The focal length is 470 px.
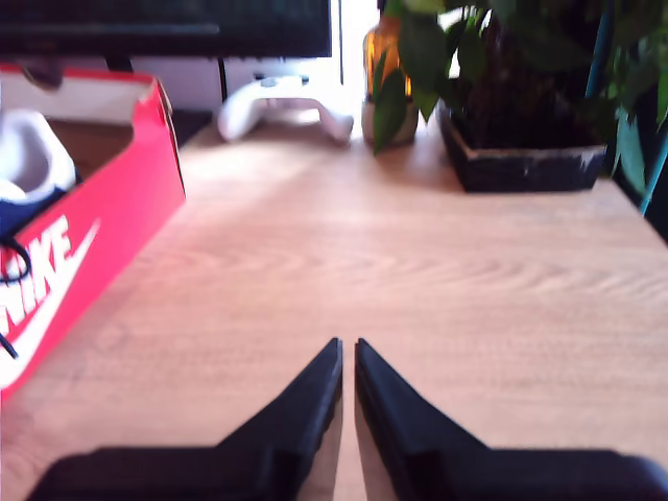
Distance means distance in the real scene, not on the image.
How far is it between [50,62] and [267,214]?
25.9 centimetres

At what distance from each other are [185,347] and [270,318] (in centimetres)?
5.5

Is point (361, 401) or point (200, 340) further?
point (200, 340)

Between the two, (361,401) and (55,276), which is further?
(55,276)

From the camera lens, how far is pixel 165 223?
40.8 cm

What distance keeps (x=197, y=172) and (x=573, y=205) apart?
1.164 ft

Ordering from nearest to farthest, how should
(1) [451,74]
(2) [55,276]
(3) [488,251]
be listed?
(2) [55,276]
(3) [488,251]
(1) [451,74]

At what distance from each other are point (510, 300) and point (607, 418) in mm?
93

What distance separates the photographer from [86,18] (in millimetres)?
420

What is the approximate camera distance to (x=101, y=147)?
1.374ft

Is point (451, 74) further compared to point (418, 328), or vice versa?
point (451, 74)

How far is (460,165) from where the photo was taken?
0.437m

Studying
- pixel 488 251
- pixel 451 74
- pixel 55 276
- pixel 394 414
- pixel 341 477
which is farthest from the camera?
pixel 451 74

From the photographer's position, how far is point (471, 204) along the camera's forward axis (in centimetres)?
41.6

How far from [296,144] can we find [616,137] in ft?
1.033

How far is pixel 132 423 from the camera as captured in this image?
252mm

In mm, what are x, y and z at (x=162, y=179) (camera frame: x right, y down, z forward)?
(-146, -59, 392)

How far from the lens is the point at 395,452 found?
79 mm

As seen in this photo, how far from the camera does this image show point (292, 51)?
40.7 centimetres

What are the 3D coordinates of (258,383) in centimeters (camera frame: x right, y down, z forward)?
(-4.6, 7.5, 26.8)

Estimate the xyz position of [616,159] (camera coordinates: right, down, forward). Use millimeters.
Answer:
(250, -83, 432)

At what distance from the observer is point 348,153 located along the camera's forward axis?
1.667 ft

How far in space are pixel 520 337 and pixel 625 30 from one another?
1.036 ft
